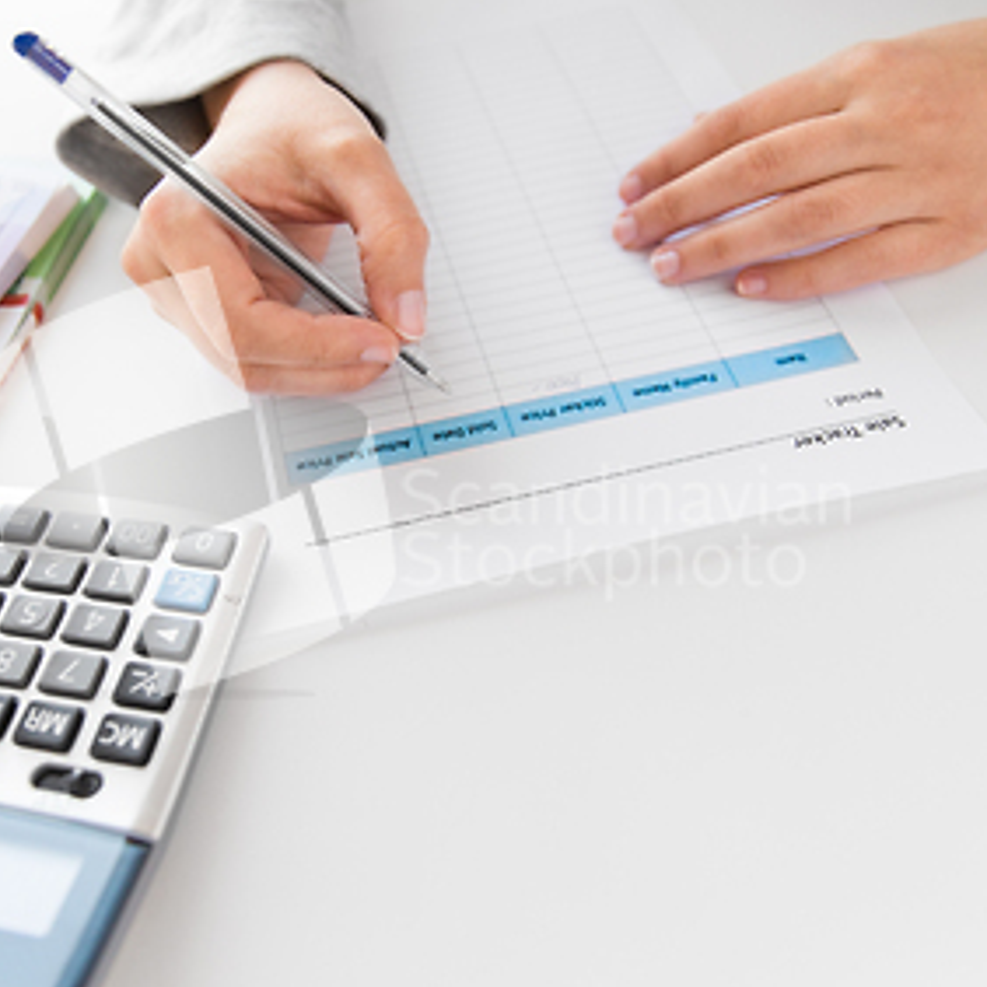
From this photo, how wide is the tax form at (582, 320)? Round it.
Answer:
about 8 inches
Check the length of the pen at (197, 183). Round it.
Answer:
about 6 inches
